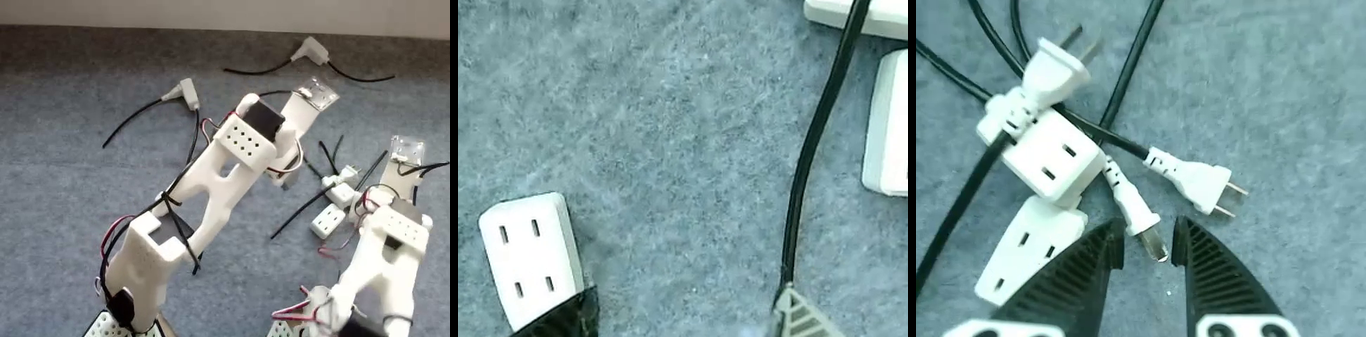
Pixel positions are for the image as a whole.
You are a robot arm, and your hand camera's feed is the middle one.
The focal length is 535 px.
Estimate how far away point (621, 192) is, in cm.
20.9
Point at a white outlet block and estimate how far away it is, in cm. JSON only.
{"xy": [528, 258], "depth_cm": 19.6}
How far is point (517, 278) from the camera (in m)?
0.198
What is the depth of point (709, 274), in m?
0.216
